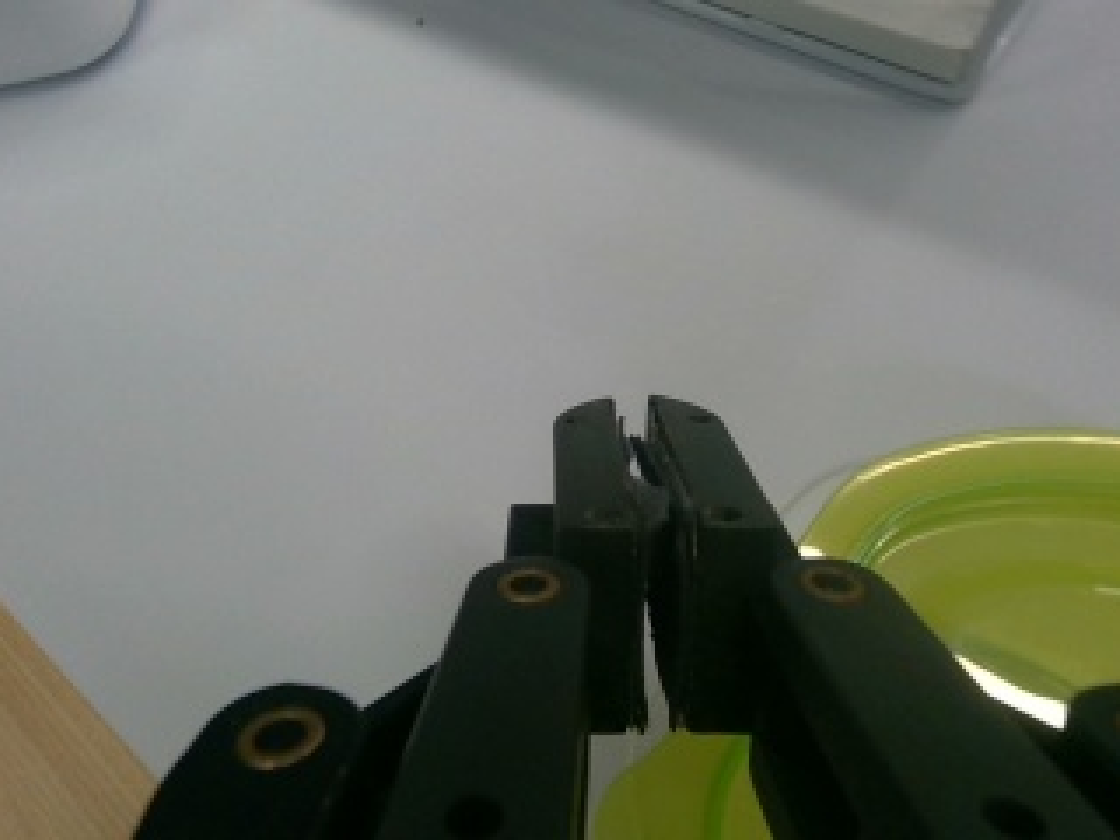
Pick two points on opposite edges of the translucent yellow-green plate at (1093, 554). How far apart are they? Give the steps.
True span ~ 4.4 cm
Edge pixels: (1043, 701), (1110, 436)
Span in pixels = sqrt((1110 - 1043)**2 + (701 - 436)**2) = 273 px
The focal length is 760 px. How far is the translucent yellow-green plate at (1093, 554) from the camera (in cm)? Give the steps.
Depth = focal length * true span / span in pixels = 760 * 4.4 / 273 = 12.2 cm
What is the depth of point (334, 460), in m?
0.184
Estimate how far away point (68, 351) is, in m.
0.211
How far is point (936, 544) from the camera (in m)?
0.131
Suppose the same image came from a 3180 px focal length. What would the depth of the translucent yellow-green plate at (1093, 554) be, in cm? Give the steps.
Depth = focal length * true span / span in pixels = 3180 * 4.4 / 273 = 51.3 cm
